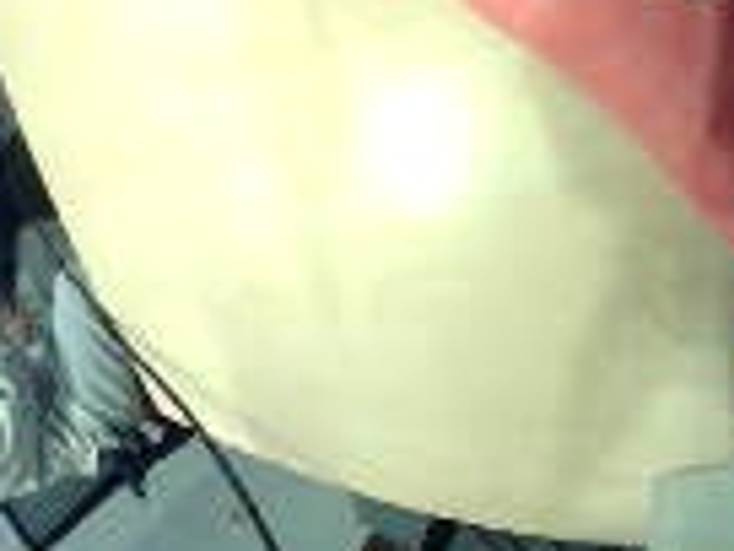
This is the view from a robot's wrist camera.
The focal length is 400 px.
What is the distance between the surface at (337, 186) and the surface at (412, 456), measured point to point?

Approximately 13.2 cm

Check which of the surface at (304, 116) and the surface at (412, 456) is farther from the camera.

The surface at (412, 456)

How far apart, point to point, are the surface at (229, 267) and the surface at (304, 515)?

Approximately 172.6 cm

